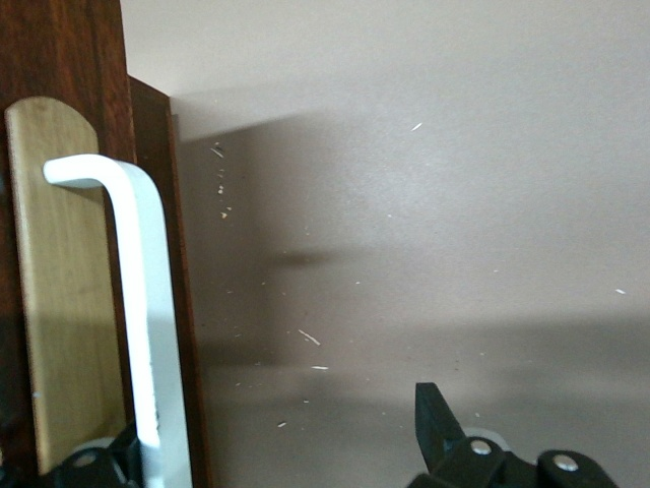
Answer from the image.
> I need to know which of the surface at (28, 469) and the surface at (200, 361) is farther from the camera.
surface at (200, 361)
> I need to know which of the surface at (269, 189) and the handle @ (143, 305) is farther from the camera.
surface at (269, 189)
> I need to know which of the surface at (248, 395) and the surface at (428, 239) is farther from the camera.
surface at (248, 395)
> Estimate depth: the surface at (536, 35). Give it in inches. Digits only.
8.5
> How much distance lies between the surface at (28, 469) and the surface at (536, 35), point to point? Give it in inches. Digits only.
11.1
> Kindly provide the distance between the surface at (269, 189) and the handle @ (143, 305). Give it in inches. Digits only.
6.6
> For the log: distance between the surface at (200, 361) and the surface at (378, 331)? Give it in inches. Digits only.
5.4
